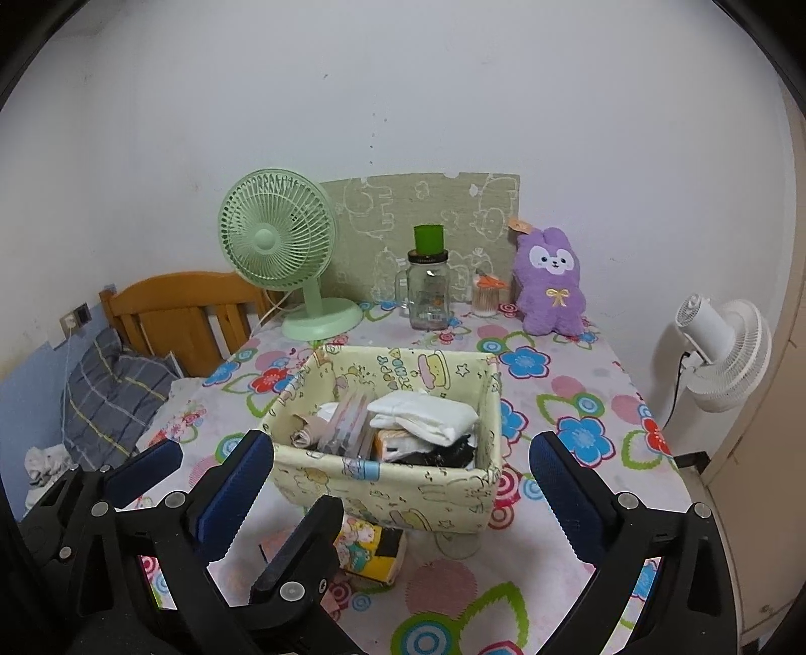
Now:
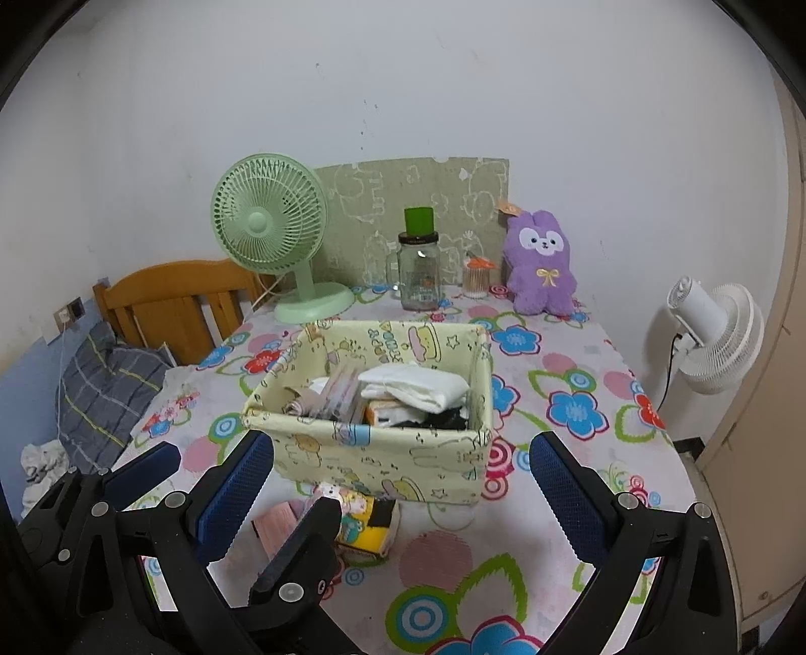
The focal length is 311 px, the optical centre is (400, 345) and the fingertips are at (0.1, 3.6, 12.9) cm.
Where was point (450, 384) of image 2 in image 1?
[459, 415]
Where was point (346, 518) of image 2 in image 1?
[353, 546]
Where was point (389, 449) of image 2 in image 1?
[398, 485]
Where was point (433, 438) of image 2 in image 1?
[443, 477]
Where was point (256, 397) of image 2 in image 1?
[264, 426]
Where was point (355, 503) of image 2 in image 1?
[363, 532]
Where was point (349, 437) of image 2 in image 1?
[358, 473]
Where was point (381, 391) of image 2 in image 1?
[390, 421]
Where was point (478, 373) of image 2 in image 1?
[487, 406]
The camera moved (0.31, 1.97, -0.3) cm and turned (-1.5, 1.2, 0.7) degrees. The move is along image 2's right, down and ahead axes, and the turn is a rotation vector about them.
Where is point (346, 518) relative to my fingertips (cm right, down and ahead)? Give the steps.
Same point in image 1: (353, 546)
Lens distortion: too large to triangulate
Depth ≈ 21.4 cm
Right of the camera ≈ -4.3 cm
Down from the camera ≈ 13.6 cm
Offset = (right, down, depth) − fingertips = (-4.3, 13.6, 21.4) − (0.1, 3.6, 12.9) = (-4.4, 10.0, 8.5) cm
Between the fingers? no
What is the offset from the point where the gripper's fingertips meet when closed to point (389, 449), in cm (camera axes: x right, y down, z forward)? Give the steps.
Same point in image 1: (398, 485)
Lens distortion: too large to triangulate
Depth ≈ 20.6 cm
Right of the camera ≈ -0.8 cm
Down from the camera ≈ 7.2 cm
Offset = (right, down, depth) − fingertips = (-0.8, 7.2, 20.6) − (0.1, 3.6, 12.9) = (-0.9, 3.6, 7.7) cm
Between the fingers? no
